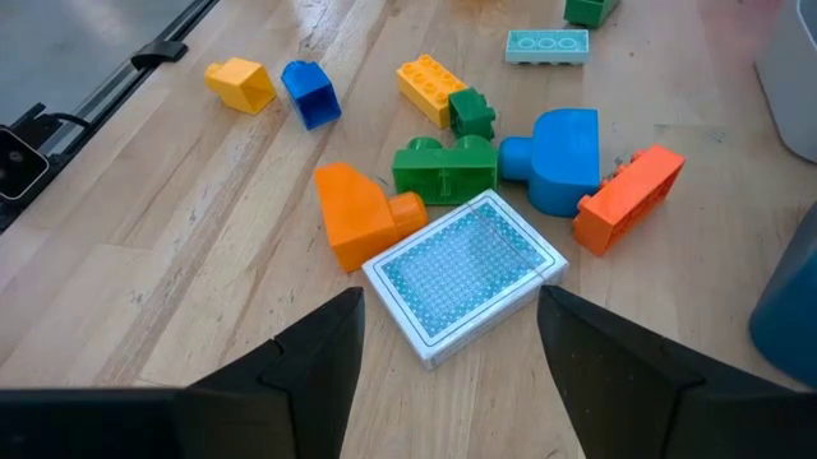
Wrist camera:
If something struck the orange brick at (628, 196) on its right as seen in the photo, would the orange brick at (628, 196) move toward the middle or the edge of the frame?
The middle
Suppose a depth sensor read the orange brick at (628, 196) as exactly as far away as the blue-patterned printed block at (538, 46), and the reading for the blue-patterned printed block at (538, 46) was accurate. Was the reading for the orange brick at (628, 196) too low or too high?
Too high
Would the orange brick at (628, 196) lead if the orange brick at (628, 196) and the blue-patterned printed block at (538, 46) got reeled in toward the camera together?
Yes
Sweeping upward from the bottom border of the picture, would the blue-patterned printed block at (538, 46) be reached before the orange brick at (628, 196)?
No
